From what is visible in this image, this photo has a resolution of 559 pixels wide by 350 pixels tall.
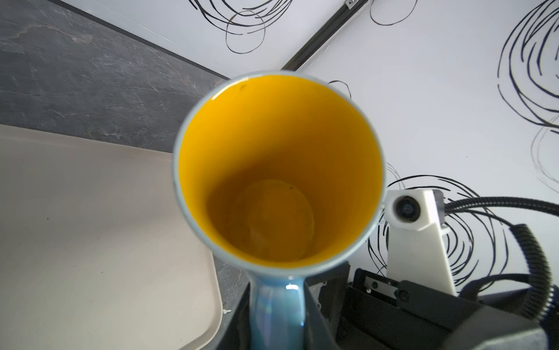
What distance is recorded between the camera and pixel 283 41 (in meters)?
0.62

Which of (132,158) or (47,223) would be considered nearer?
(47,223)

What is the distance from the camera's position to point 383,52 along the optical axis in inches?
22.50

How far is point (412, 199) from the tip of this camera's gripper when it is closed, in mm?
142

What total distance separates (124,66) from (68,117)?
149 mm

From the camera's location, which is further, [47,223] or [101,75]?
[101,75]

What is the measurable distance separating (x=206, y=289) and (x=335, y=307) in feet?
0.66

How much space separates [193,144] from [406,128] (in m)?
0.63

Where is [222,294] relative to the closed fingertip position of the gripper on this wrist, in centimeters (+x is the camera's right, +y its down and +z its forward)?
(-8.7, 12.0, 21.5)

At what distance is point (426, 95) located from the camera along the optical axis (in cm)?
52.4

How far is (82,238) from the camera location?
0.714ft

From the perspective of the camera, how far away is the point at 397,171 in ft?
1.87

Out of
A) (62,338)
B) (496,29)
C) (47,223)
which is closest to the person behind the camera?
(62,338)

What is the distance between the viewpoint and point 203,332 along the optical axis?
0.27 m

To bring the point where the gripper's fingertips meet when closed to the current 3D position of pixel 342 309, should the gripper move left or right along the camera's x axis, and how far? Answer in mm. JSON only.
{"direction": "right", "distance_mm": 61}

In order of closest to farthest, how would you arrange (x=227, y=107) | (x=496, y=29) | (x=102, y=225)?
(x=227, y=107), (x=102, y=225), (x=496, y=29)

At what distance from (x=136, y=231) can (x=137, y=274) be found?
51mm

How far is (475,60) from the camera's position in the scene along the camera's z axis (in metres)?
0.47

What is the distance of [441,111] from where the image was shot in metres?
0.51

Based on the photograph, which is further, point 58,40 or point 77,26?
point 77,26

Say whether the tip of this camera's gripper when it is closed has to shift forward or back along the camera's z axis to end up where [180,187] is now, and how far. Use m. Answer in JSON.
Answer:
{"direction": "back", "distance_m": 0.033}

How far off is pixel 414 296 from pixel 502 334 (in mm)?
56

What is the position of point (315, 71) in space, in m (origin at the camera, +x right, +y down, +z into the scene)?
(0.131, -0.350, 0.685)

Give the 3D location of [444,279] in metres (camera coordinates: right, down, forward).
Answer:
(0.126, 0.071, 0.148)

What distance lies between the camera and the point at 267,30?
0.57 m

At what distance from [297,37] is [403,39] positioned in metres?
0.31

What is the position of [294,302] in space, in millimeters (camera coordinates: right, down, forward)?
(6, 38, 64)
